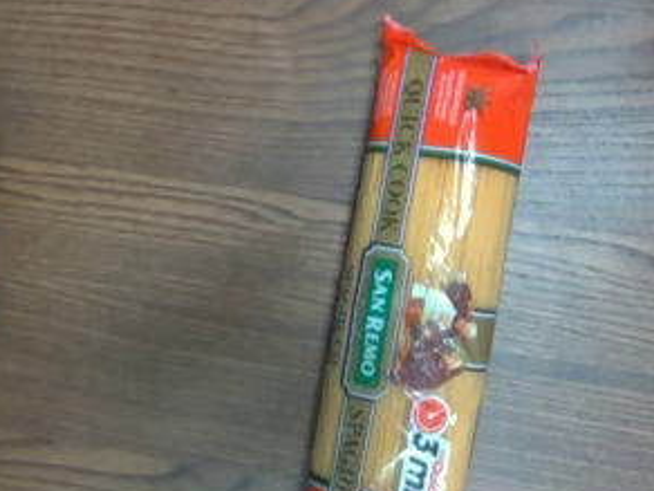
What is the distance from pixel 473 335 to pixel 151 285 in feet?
0.607

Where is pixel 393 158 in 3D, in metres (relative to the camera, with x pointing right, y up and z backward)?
(0.034, 0.045, -0.384)

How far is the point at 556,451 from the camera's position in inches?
15.76

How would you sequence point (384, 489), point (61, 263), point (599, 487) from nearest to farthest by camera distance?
point (384, 489), point (599, 487), point (61, 263)

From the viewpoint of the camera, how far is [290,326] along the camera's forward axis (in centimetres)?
41.4

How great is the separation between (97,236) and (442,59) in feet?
0.716

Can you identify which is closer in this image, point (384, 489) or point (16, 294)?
point (384, 489)

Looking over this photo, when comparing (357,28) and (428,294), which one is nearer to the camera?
(428,294)

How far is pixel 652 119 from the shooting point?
1.323ft

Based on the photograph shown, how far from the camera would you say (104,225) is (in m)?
0.425

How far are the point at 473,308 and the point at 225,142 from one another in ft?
0.552

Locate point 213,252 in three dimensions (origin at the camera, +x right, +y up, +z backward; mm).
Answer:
(-66, -4, -419)

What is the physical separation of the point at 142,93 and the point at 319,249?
0.138 m

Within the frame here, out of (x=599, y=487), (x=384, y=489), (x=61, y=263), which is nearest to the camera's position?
(x=384, y=489)

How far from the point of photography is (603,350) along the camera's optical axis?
40.0 cm

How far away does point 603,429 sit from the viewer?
399 millimetres

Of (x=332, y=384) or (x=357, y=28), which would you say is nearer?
(x=332, y=384)

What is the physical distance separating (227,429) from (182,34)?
0.230 metres

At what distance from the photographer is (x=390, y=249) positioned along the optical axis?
1.240 ft

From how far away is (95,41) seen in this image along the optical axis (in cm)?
42.9

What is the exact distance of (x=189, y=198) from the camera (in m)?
0.421

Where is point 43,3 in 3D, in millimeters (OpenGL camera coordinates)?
(-169, 143, -432)

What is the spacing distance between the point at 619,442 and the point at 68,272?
328 mm
